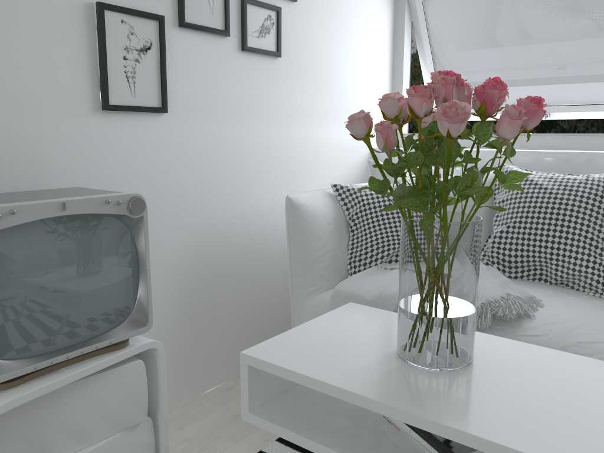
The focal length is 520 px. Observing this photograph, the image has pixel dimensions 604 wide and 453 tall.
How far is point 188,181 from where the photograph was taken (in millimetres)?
1852

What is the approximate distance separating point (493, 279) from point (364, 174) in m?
1.16

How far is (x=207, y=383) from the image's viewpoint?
2037 millimetres

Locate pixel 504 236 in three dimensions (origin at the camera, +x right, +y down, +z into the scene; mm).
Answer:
(767, 37, 1981)

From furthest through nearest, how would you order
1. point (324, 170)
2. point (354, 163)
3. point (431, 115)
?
point (354, 163) → point (324, 170) → point (431, 115)

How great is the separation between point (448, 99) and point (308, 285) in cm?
118

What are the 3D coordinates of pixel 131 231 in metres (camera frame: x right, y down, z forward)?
(-0.41, 0.01, 1.26)

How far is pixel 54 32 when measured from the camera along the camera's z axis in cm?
143

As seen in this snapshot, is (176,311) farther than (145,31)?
Yes

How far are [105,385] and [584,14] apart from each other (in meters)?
2.55

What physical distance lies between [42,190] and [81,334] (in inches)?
14.7

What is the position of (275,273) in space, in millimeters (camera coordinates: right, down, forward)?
(-115, 208, 2291)

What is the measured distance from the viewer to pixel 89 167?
155 centimetres

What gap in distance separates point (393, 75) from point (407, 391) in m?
2.26

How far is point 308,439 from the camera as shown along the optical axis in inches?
41.9

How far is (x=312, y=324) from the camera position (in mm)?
1325

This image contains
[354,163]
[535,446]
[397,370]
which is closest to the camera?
[535,446]

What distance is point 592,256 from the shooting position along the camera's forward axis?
176 cm

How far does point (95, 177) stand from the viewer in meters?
1.57

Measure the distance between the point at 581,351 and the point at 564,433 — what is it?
663mm

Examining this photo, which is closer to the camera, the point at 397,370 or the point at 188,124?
the point at 397,370

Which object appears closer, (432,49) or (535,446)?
(535,446)

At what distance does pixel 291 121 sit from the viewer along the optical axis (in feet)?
7.42
